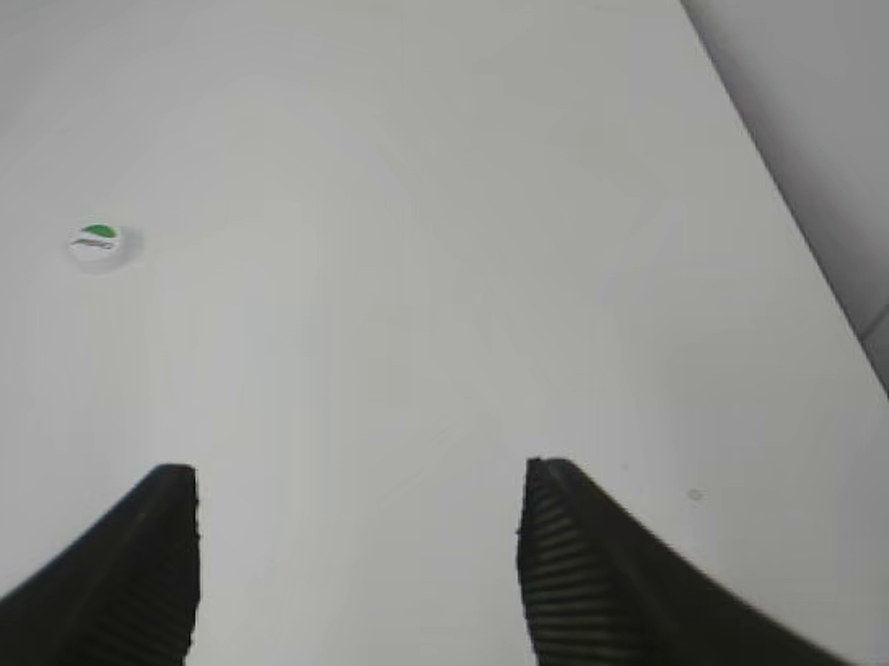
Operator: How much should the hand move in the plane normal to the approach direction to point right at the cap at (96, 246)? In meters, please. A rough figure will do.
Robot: 0.15m to the left; 0.06m down.
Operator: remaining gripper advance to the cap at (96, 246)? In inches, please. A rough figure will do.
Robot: Around 14in.
